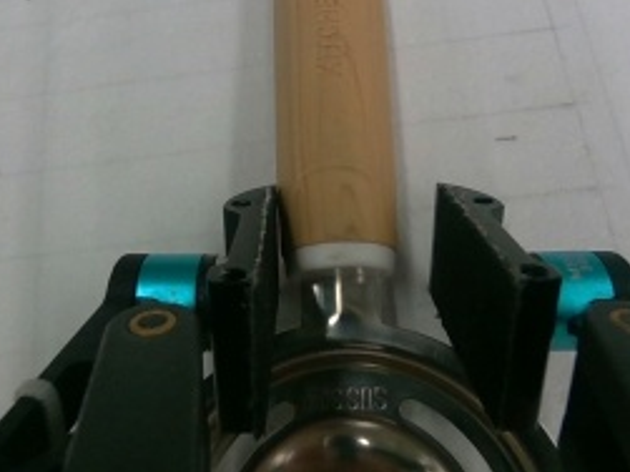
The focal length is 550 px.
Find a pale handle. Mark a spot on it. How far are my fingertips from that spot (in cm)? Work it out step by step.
Where the fingertips would meet: pixel (344, 244), depth ≈ 11.2 cm
Pale handle: pixel (332, 74), depth ≈ 10.6 cm
Ahead = object depth − fingertip depth = 10.6 − 11.2 = -0.6 cm
Right of the fingertips ≈ -0.3 cm
Down from the fingertips ≈ -3.3 cm
Total distance = √(ahead² + right² + down²) = √((-0.6)² + (-0.3)² + (-3.3)²) = 3.4 cm
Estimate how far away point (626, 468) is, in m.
0.054
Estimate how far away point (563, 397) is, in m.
0.089
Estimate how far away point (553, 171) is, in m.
0.114
